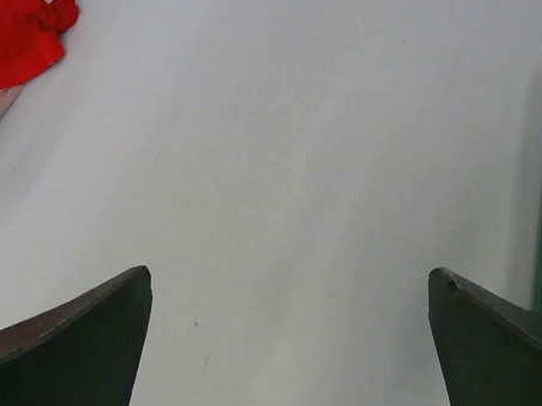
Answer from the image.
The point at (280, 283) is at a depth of 43 centimetres.
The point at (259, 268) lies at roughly 45 centimetres from the camera.
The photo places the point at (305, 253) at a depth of 44 centimetres.
